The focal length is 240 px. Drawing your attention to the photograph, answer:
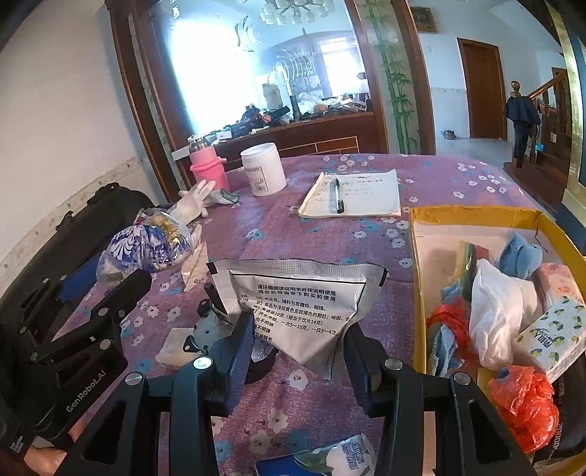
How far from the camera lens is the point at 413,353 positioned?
0.163m

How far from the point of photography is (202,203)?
0.519 metres

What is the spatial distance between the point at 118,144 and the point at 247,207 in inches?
62.64

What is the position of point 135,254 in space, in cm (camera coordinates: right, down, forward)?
(-11.2, 1.0, 14.4)

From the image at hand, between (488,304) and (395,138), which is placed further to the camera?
(395,138)

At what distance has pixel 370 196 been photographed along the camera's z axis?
1.350ft

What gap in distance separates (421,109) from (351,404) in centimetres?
129.9

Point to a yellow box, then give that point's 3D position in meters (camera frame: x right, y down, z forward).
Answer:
[470, 211], at (0.233, -0.039, 0.250)

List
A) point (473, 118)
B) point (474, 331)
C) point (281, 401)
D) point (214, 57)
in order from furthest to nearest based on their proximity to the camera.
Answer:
point (473, 118) → point (214, 57) → point (281, 401) → point (474, 331)

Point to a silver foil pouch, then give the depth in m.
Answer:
[299, 302], 0.110 m

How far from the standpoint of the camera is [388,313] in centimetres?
20.6

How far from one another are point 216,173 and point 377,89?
865 mm

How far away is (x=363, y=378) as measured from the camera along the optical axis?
68 millimetres

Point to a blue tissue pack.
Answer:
(318,468)

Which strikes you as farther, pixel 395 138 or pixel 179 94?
pixel 179 94

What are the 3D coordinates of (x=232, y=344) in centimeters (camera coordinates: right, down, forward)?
(-2.4, 4.2, 8.5)

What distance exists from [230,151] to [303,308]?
1268mm

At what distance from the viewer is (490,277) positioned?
153mm

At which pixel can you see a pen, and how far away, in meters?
(338, 197), 0.430 meters

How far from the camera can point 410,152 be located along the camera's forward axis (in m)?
1.156

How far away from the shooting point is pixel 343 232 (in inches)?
13.37
